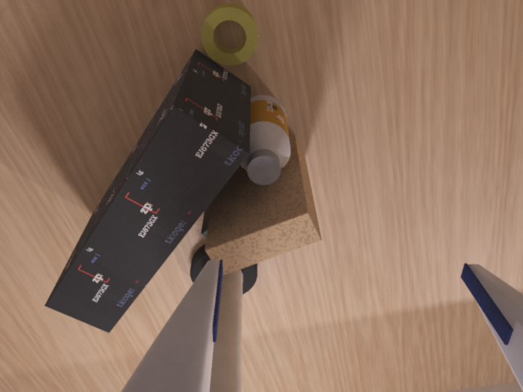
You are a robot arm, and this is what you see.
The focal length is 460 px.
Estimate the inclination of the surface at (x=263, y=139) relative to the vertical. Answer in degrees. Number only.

29

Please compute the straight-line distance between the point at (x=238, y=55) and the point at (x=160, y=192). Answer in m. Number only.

0.17

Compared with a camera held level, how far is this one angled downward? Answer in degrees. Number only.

57

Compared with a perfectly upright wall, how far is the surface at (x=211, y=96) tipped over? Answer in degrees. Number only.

0

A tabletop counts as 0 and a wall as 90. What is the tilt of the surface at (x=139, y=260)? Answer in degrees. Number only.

0

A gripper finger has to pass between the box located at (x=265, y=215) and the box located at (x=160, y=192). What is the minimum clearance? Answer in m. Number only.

0.02

